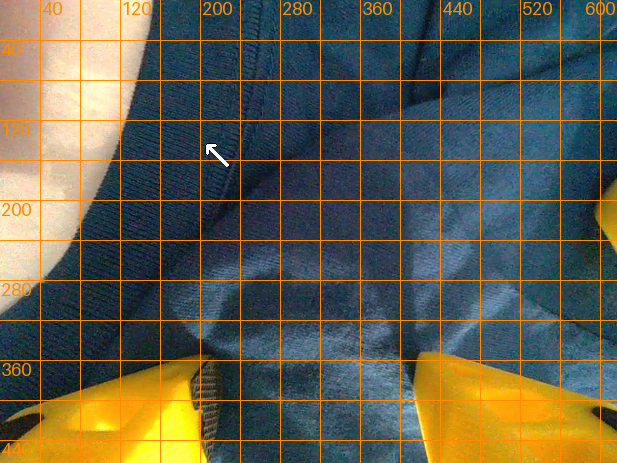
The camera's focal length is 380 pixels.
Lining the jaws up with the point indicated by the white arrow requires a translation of 24 millimetres left and 53 millimetres up.
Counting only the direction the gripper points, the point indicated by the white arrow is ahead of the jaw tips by 14 millimetres.
